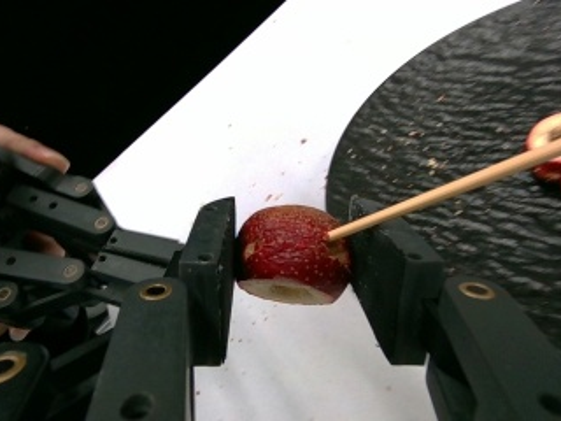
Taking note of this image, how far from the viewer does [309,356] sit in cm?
18.7

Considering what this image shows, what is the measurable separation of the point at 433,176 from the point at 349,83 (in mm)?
141

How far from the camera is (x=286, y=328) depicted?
0.203m

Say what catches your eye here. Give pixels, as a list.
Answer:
- skewer (489, 171)

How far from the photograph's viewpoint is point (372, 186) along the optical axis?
209 millimetres

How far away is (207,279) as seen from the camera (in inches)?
2.86

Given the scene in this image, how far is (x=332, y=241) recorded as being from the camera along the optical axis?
9.2 cm

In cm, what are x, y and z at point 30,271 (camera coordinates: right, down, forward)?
(-8.8, 2.1, 12.9)

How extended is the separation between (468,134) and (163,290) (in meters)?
0.188

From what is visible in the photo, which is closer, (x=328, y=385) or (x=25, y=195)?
(x=25, y=195)

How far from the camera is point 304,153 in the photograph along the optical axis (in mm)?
286

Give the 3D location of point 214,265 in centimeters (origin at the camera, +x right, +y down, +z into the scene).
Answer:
(-1.3, 1.1, 7.3)

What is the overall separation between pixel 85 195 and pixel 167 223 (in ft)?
0.601

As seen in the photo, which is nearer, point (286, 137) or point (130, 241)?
point (130, 241)

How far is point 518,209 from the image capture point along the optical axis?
0.547ft

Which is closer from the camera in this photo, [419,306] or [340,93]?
[419,306]

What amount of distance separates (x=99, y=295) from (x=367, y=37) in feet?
1.002

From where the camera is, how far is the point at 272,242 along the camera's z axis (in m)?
0.091
